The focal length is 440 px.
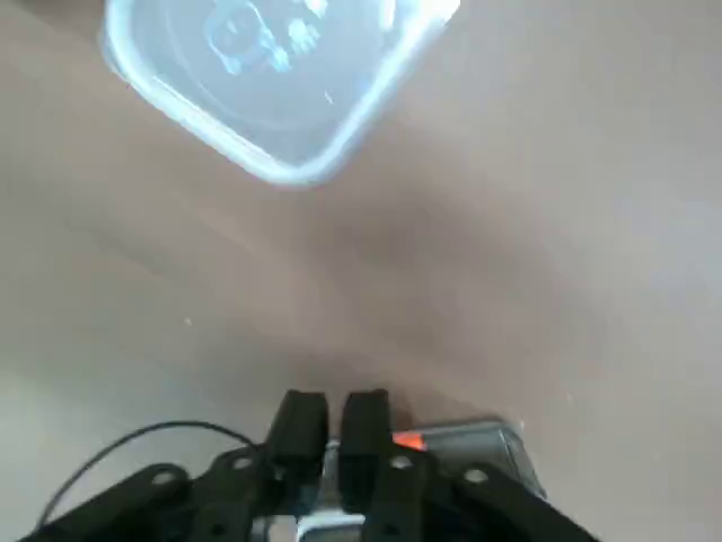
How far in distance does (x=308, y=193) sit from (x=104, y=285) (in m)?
0.125

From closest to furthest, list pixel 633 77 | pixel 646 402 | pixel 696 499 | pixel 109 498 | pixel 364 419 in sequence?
pixel 109 498, pixel 364 419, pixel 633 77, pixel 646 402, pixel 696 499

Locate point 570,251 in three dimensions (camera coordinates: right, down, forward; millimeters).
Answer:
(102, -12, 216)

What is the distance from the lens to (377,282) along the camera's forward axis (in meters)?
0.228

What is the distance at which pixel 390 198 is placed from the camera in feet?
0.685

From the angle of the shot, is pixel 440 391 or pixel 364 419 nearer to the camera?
pixel 364 419

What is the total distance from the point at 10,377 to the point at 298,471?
0.252m

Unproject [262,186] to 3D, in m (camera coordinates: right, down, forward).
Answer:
(-0.049, -0.043, 0.209)

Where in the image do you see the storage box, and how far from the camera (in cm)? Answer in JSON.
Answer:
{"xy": [478, 443], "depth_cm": 24.6}

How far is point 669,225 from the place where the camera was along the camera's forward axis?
0.209 m

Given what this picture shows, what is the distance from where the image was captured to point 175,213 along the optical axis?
21.7 cm

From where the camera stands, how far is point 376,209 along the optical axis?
212 millimetres

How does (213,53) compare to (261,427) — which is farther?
(261,427)

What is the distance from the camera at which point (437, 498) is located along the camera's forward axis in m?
0.093

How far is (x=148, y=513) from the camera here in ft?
0.288

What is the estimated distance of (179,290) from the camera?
0.235 meters

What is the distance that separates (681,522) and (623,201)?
0.237 m

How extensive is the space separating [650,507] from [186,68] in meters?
0.375
